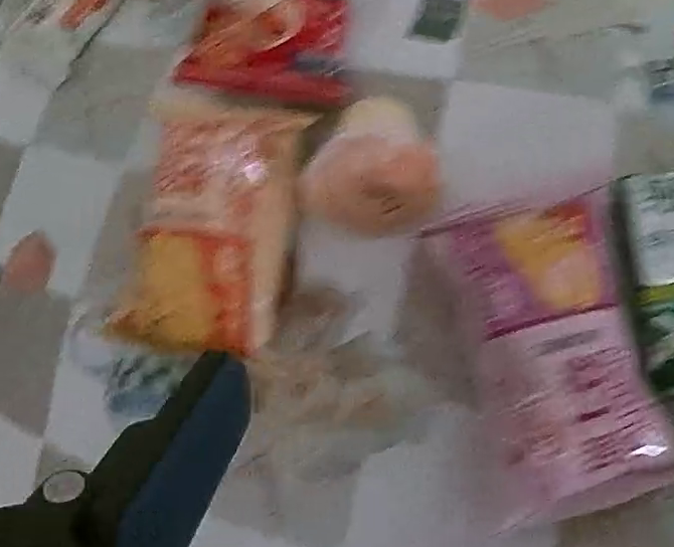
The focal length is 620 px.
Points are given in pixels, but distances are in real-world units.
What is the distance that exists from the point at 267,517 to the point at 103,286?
112 millimetres

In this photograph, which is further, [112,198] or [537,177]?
[112,198]

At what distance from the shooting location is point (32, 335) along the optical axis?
24.6 cm

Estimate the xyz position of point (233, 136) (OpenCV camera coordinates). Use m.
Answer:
(-0.036, -0.046, 0.207)

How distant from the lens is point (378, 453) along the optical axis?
200 mm

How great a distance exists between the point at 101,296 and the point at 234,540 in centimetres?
10.8

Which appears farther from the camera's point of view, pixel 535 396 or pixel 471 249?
pixel 471 249

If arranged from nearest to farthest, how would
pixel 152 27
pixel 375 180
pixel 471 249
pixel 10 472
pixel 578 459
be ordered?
pixel 578 459 < pixel 471 249 < pixel 375 180 < pixel 10 472 < pixel 152 27

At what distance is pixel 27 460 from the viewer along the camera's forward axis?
232 mm

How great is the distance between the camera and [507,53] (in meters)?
0.228

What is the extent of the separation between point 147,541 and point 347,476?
12.7 cm

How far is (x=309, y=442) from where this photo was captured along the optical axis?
207mm

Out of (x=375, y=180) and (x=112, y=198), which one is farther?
(x=112, y=198)

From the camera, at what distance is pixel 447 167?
0.725 feet

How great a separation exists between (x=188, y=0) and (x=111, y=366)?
17.4 centimetres

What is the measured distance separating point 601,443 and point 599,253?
0.056 meters

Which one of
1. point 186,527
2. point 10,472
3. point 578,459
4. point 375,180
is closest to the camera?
point 186,527

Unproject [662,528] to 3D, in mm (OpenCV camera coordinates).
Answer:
(100, 88, 169)

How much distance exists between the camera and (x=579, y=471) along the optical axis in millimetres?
153

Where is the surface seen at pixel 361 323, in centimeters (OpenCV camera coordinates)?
(0.8, 1.7, 21.3)

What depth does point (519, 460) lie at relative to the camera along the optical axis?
0.158 metres

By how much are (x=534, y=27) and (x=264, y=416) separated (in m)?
0.185

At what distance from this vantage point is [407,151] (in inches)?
7.35
